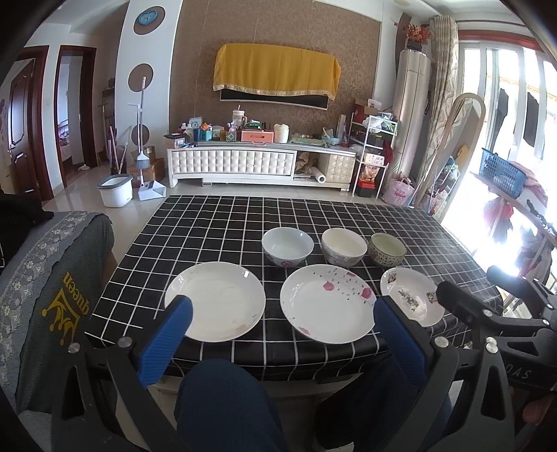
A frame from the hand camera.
Q: Camera-to-plain white plate range? A rough figure will do. (Use N/A if it's out of view.)
A: 0.36 metres.
Q: If I'm looking through this camera, how far away is point (209, 79)? A rough figure will do.
A: 1.54 metres.
Q: distance from camera to point (198, 350)? A rough figure will do.
A: 0.28 metres.
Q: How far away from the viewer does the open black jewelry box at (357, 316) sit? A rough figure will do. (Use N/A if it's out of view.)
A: N/A
Q: how far is it point (355, 128) to the smaller floral plate at (413, 296)
A rough figure will do. (Use N/A if it's out of view.)
A: 1.93 metres.
Q: Checking: how far is the pink-flowered plate at (327, 304) from my camera right now? A rough figure will do. (Use N/A if it's out of view.)
A: 0.39 metres.
